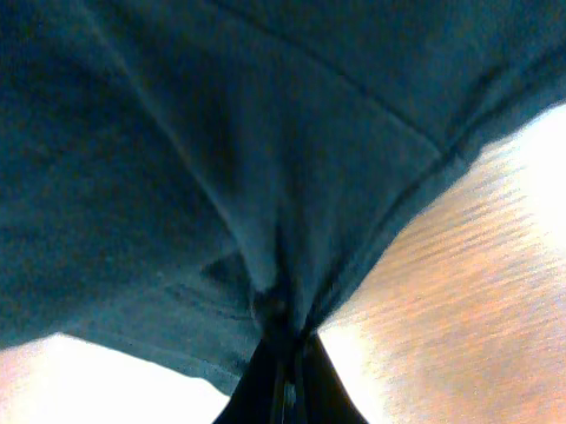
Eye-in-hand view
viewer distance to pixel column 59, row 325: 10.5cm
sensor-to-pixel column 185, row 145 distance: 7.7cm
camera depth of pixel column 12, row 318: 10.3cm
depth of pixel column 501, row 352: 10.2cm
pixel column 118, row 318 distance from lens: 10.2cm
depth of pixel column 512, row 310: 9.3cm
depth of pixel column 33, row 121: 7.8cm
